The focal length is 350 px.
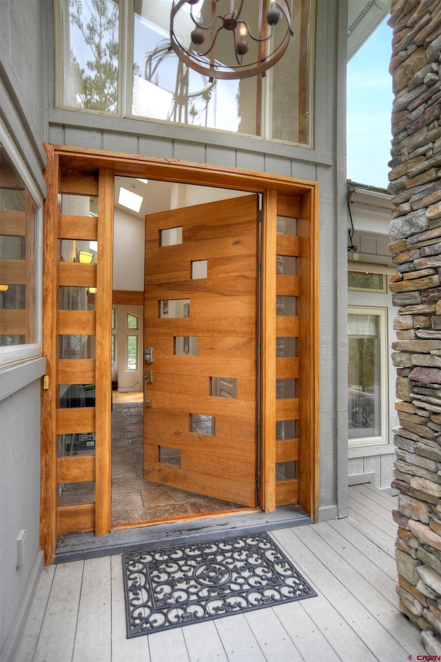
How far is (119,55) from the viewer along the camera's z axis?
2.20 meters

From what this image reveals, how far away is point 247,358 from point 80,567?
63.5 inches

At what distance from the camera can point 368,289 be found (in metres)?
3.75

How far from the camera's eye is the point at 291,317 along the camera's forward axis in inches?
103

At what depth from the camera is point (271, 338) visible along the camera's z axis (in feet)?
8.16

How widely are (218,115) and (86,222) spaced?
116cm

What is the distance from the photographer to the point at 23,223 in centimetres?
165

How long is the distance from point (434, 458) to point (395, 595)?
2.73 feet

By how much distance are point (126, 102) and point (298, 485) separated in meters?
2.85

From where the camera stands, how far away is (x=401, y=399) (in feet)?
5.57

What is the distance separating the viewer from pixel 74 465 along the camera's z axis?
216 cm

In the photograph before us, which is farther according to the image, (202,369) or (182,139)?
(202,369)

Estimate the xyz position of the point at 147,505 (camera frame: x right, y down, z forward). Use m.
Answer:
(-0.56, 1.34, 2.70)

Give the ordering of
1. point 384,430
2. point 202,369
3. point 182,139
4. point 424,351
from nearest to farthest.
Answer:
point 424,351 < point 182,139 < point 202,369 < point 384,430

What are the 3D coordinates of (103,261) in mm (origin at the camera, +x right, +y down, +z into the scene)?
(-743, -442, 2207)

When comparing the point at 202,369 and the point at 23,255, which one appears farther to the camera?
the point at 202,369

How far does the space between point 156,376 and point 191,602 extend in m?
1.65

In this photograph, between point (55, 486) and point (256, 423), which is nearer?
point (55, 486)

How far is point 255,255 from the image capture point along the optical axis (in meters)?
2.57

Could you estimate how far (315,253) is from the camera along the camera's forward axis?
2451 mm

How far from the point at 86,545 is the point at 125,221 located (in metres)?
7.04

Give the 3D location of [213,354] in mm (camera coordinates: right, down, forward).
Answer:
(-51, 180, 2717)

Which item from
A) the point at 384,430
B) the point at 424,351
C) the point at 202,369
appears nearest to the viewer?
the point at 424,351
